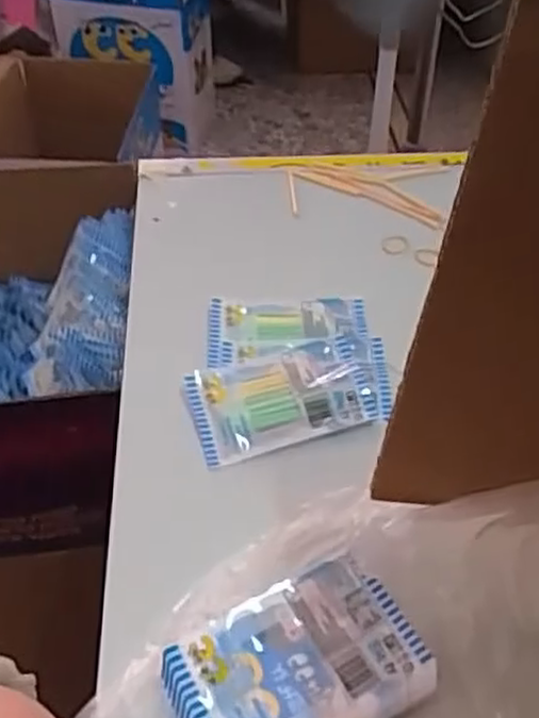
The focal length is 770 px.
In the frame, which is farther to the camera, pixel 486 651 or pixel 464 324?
pixel 486 651

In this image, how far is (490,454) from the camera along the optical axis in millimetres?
347

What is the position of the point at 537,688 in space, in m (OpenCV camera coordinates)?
(0.121, 0.149, 0.346)

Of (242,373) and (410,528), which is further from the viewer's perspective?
(242,373)

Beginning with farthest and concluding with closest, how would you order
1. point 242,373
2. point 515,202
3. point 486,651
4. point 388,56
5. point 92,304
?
point 388,56
point 92,304
point 242,373
point 486,651
point 515,202

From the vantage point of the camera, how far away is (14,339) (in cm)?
73.8

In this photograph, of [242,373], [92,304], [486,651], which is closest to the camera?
[486,651]

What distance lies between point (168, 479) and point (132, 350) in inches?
4.94

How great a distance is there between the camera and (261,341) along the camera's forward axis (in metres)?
0.501

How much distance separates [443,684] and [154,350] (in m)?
0.410

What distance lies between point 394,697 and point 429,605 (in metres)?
0.041

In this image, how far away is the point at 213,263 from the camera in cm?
63.0

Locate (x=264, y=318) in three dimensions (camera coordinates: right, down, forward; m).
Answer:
(-0.003, -0.027, 0.520)

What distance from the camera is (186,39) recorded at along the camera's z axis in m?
1.799

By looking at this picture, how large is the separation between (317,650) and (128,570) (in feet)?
1.321

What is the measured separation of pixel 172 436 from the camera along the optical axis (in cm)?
70.2

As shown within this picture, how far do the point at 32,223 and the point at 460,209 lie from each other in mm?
558

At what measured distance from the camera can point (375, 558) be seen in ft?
1.162

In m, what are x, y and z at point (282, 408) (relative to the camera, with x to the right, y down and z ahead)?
(0.008, 0.030, 0.457)

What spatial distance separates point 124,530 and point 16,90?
86.3 cm

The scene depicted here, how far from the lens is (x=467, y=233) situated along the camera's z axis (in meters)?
0.274

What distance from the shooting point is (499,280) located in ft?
0.959

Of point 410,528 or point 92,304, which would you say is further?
point 92,304
